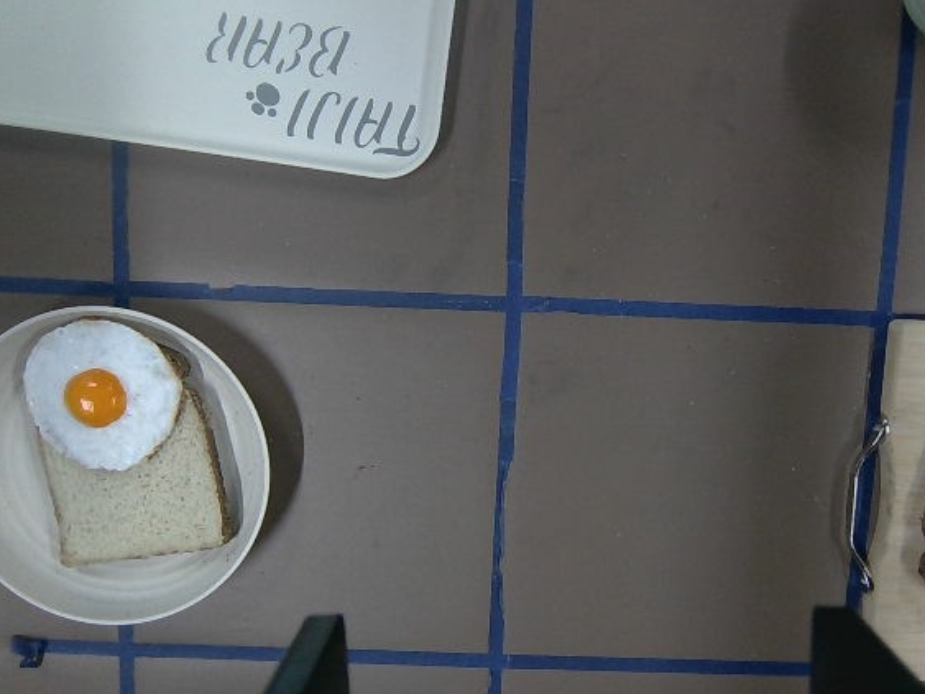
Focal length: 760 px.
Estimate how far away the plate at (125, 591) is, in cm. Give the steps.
Actual size: about 19.8 cm
Opposite edges: (128, 309), (128, 622)
Size in pixels = 622 - 309 = 313 px
Depth = focal length * actual size / size in pixels = 760 * 19.8 / 313 = 48.1 cm
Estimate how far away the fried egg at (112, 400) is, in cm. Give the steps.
Actual size: about 9.4 cm
Opposite edges: (33, 348), (166, 436)
Size in pixels = sqrt((166 - 33)^2 + (436 - 348)^2) = 159 px
Depth = focal length * actual size / size in pixels = 760 * 9.4 / 159 = 44.9 cm
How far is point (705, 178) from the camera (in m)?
0.476
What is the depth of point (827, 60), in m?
0.469
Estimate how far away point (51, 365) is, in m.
0.456
